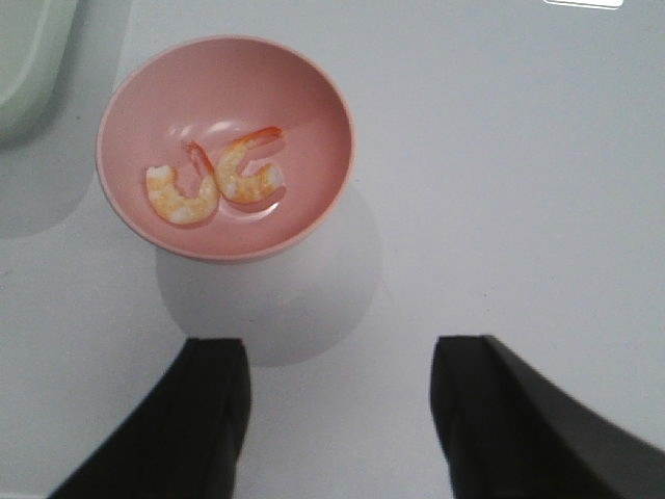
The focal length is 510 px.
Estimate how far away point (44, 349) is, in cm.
28.9
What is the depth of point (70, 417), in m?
0.278
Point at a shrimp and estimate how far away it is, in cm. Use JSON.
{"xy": [181, 210], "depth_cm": 29.7}
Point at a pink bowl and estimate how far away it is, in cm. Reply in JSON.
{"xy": [211, 90], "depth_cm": 30.9}
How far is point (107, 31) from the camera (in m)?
0.360
